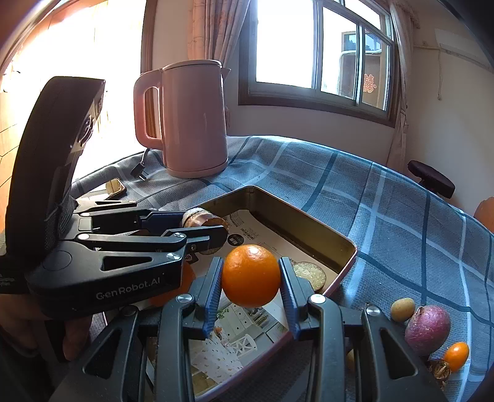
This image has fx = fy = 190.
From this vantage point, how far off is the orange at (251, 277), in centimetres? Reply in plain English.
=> The camera is separated from the orange at (251, 277) by 9.7 centimetres.
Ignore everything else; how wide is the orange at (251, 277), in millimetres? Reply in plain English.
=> A gripper closing on the orange at (251, 277) needs an opening of about 33 millimetres.
